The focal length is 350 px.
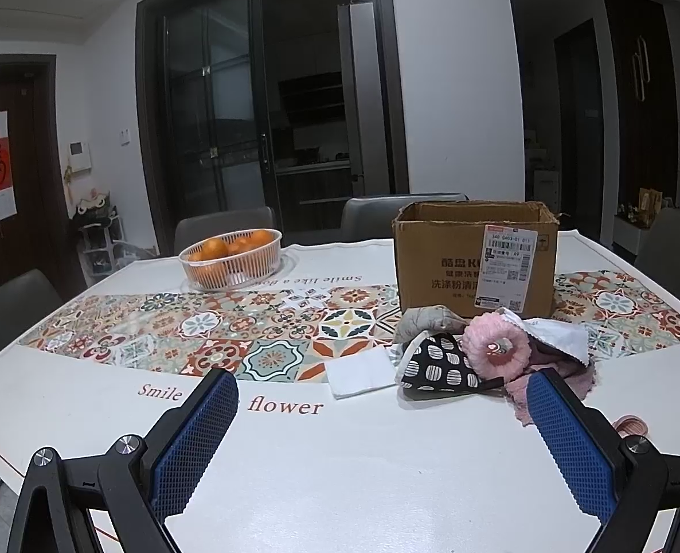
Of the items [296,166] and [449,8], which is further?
[296,166]

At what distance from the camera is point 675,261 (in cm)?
47.6

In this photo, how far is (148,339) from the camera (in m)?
0.57

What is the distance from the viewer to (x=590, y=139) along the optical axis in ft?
7.94

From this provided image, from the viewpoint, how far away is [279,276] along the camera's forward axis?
786 millimetres

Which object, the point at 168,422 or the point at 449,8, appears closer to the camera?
the point at 168,422

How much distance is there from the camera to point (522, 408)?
31.0 cm

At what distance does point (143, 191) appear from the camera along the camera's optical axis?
1.95 m

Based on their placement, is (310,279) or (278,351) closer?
(278,351)

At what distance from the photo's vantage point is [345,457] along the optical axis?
12.01 inches

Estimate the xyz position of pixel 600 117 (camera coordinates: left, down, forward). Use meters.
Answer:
(-2.164, -1.363, 2.163)

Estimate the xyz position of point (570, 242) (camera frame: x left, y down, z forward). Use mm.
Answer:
(-572, -83, 745)

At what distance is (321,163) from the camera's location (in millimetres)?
3637

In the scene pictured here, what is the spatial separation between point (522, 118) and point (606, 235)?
1697mm

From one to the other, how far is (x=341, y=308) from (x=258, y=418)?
0.894 ft

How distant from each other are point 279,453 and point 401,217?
378 millimetres

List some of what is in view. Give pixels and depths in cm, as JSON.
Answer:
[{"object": "black-and-white patterned mask", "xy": [437, 368], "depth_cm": 35.1}, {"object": "folded white tissue", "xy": [361, 376], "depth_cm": 41.6}, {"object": "white table", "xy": [328, 499], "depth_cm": 26.1}, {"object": "fluffy pink scrunchie", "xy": [495, 348], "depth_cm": 34.2}, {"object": "open cardboard box", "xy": [473, 258], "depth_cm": 46.4}]

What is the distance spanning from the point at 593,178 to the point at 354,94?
2.34m
